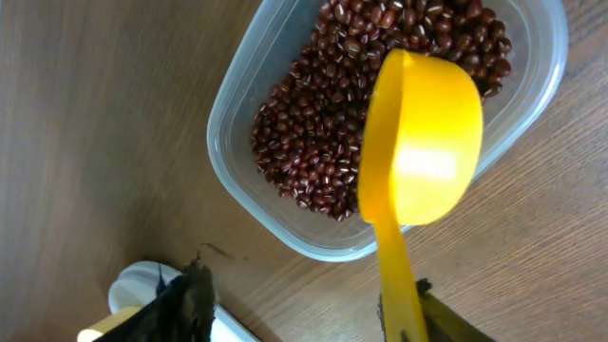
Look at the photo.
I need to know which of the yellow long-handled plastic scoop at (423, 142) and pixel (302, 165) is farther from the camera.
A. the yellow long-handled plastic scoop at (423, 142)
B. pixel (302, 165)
B
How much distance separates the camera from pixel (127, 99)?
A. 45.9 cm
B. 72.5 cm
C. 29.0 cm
C
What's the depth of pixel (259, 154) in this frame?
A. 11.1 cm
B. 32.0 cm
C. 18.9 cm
C
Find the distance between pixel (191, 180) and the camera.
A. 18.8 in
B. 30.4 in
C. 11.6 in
C
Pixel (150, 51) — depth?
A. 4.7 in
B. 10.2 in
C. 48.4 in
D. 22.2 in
B
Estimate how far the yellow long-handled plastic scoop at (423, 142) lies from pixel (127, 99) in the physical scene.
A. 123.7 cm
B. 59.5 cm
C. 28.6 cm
C
